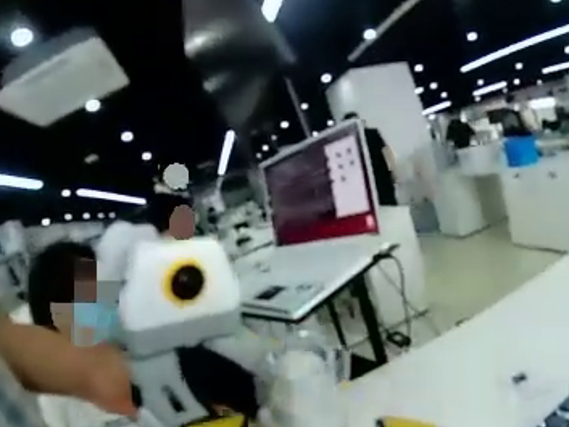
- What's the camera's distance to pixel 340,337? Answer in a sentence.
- The depth is 5.5 ft.
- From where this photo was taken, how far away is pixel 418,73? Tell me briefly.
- Approximately 17.0 ft.
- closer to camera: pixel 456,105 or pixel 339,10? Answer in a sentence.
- Pixel 339,10 is closest.
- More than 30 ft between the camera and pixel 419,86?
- No.
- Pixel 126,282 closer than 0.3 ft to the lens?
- No.
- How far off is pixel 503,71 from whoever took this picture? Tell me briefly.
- 15.7 ft from the camera.
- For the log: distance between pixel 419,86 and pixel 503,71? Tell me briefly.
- About 5.6 ft apart.
